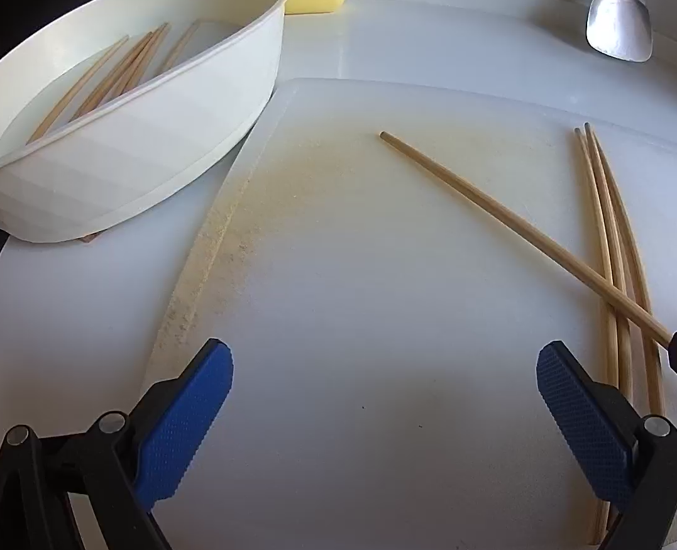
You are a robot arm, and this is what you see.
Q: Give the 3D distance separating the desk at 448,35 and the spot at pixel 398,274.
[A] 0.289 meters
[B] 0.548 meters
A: [A] 0.289 meters
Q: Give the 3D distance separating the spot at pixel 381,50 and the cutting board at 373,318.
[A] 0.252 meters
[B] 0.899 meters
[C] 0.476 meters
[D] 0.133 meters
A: [A] 0.252 meters
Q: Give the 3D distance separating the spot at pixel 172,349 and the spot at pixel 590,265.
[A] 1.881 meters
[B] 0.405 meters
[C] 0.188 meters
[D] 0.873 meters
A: [C] 0.188 meters
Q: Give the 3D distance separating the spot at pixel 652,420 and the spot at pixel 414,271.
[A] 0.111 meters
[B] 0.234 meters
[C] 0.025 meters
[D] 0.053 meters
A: [A] 0.111 meters
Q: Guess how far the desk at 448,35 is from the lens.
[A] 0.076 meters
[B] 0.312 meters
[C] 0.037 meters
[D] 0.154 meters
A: [B] 0.312 meters
